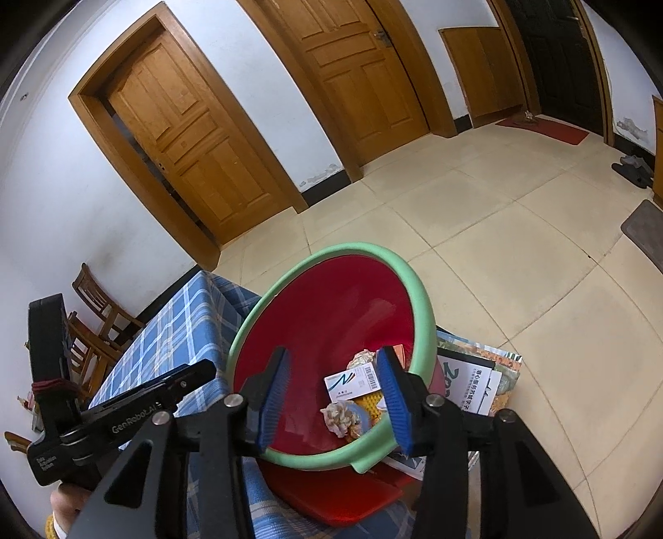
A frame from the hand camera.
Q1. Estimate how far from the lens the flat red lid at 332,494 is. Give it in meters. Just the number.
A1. 0.201

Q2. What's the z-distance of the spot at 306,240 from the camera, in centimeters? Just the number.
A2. 149.0

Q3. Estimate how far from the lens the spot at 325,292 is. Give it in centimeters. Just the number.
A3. 35.8

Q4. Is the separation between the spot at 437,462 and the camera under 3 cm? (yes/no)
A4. No

